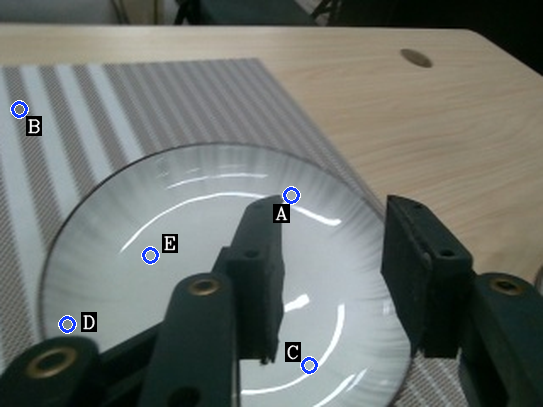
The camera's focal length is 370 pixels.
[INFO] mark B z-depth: 26.8 cm
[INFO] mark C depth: 18.2 cm
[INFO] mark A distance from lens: 24.7 cm
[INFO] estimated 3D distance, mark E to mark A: 9.5 cm
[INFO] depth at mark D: 15.9 cm
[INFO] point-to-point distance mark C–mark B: 25.7 cm
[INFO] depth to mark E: 20.7 cm
